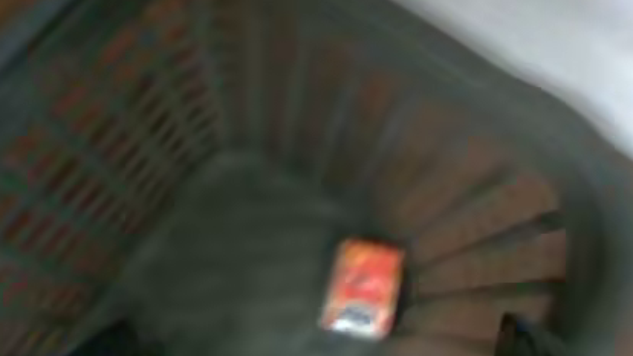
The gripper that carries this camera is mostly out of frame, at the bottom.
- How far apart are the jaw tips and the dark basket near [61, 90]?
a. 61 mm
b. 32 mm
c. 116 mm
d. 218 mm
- d
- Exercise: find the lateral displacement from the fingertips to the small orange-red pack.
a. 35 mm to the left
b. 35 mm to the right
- b
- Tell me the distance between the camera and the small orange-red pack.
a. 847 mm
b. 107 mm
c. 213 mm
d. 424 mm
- d
